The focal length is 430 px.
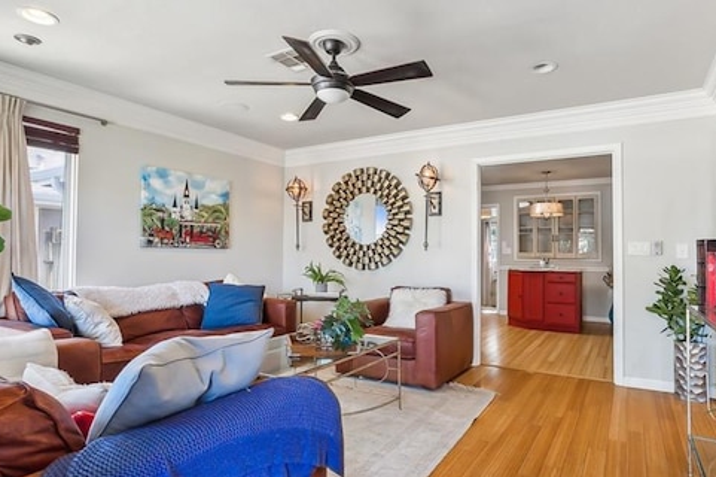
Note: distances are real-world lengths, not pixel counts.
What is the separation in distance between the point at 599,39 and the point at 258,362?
8.88ft

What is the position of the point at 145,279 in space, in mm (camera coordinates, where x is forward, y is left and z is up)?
(4050, 1938, -387)

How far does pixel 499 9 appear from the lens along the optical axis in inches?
92.2

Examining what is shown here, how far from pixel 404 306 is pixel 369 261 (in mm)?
881

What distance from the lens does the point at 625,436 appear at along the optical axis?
98.5 inches

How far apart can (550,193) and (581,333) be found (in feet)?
8.52

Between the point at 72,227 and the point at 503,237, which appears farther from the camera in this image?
the point at 503,237

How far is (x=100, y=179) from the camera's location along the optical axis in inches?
149

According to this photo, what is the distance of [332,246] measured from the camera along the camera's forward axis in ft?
16.9

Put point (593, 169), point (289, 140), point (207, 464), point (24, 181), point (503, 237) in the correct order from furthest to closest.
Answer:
point (503, 237)
point (593, 169)
point (289, 140)
point (24, 181)
point (207, 464)

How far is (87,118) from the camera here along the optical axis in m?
3.72

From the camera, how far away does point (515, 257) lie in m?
7.66

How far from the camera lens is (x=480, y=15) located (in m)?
2.40

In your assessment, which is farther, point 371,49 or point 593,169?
point 593,169

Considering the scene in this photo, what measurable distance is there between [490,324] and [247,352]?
627 centimetres

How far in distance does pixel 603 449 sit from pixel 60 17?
153 inches

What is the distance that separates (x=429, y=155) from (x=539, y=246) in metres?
3.83

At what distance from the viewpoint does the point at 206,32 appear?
2684 mm

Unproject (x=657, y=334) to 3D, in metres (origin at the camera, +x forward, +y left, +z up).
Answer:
(3.43, -2.50, -0.80)

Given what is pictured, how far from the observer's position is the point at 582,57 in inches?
112

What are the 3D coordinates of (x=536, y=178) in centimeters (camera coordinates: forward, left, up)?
(711, -297, 99)

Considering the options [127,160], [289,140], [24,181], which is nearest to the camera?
[24,181]

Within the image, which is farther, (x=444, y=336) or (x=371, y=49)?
(x=444, y=336)
